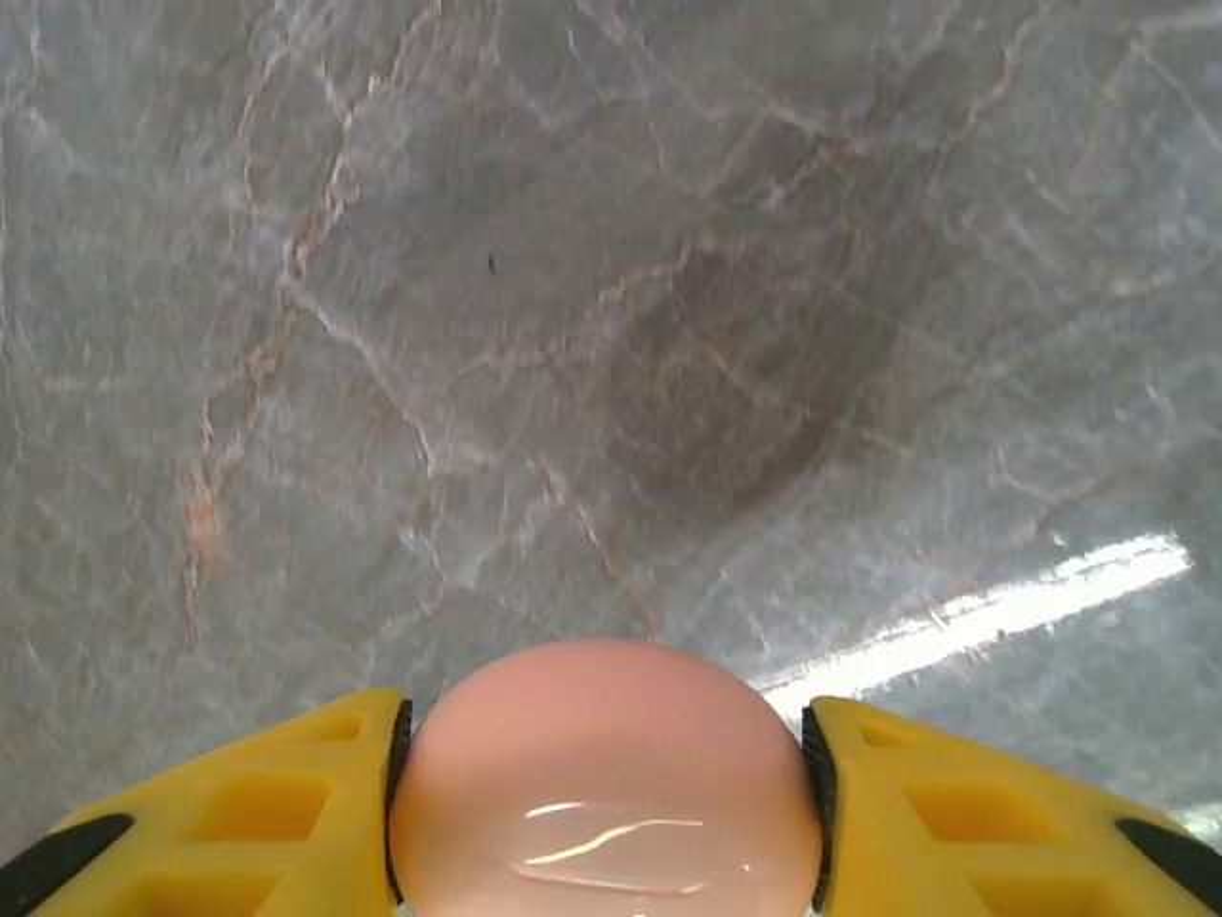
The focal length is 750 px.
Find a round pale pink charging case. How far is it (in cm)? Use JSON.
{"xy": [592, 778], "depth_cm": 7.1}
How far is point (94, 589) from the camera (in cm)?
18.0
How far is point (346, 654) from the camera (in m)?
0.16
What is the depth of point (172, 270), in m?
0.14
